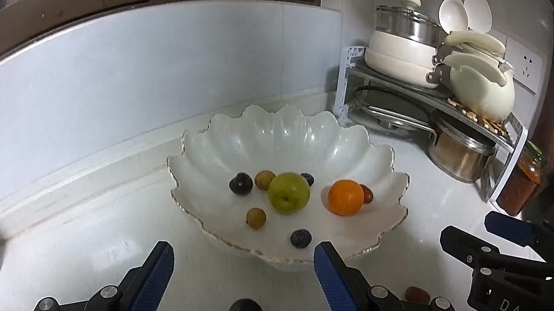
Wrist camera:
### How wide is the apple, for grasping purposes? Reply in plain English.
It measures about 4.7 centimetres.

### Now find how far the round orange fruit located at x=346, y=194 is from the blueberry located at x=301, y=238. Reply in plain English.
They're about 7.8 centimetres apart.

### Which is nearer in depth, the scalloped bowl or the round orange fruit? Reply in plain English.
Looks like the round orange fruit.

### Work out how far the blueberry located at x=301, y=238 is from the camera's viewpoint. Reply in plain English.
About 23.4 centimetres from the camera.

